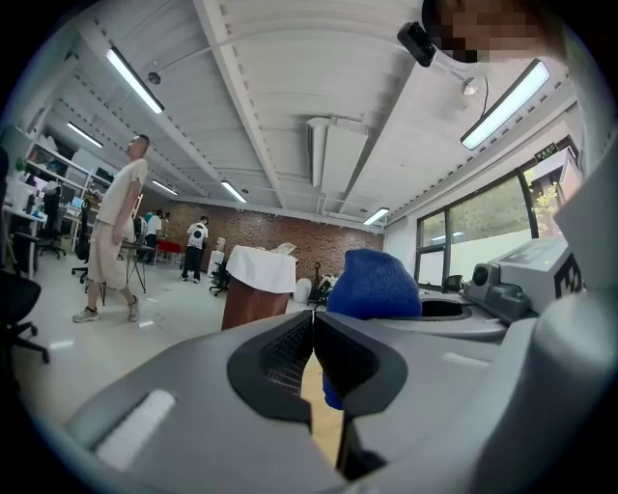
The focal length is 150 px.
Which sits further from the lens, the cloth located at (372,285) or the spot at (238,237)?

the spot at (238,237)

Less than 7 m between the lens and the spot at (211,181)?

yes

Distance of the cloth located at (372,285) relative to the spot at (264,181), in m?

3.97 m

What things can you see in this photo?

I can see a gripper with dark jaws, a blue rounded object, a table with a white cover, several people, office chairs, ceiling lights, a brick wall and windows.

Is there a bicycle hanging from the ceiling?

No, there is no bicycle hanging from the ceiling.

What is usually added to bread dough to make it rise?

Yeast

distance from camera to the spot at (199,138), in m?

2.05 m

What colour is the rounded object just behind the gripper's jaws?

The rounded object behind the jaws is blue.

